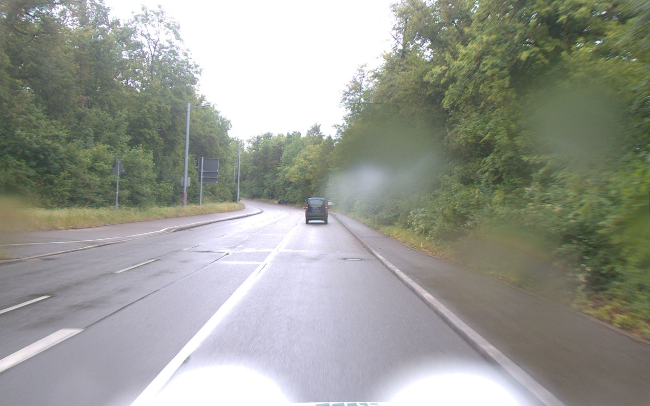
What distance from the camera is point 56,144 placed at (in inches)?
1057

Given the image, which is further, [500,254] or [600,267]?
[500,254]

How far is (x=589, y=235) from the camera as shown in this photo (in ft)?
29.0

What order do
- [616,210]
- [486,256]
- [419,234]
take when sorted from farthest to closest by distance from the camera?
[419,234] → [486,256] → [616,210]

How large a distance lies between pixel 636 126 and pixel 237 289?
7365 millimetres

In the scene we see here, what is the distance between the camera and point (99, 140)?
123ft

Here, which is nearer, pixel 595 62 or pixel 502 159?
pixel 595 62

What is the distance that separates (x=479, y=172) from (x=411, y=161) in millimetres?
12460

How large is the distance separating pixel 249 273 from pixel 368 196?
31.7 metres

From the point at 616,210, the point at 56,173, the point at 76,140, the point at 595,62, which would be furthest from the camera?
the point at 76,140

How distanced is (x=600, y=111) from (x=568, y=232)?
3237 mm

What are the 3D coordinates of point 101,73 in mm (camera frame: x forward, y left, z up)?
(42318, 17694, 9280)

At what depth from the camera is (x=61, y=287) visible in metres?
9.73

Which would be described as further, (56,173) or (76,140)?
(76,140)

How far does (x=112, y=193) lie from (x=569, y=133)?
2747 centimetres

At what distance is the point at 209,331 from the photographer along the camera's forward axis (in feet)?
21.9

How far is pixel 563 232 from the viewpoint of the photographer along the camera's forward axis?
9.39 meters

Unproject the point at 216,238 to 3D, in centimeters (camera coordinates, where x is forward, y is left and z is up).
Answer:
(2392, 500, -160)

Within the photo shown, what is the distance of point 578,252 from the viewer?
912 cm

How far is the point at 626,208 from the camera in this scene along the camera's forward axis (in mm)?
7037

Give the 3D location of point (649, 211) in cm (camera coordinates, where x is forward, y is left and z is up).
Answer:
(702, -410, -14)

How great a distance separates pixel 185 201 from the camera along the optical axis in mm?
45342

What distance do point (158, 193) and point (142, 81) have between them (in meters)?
9.32
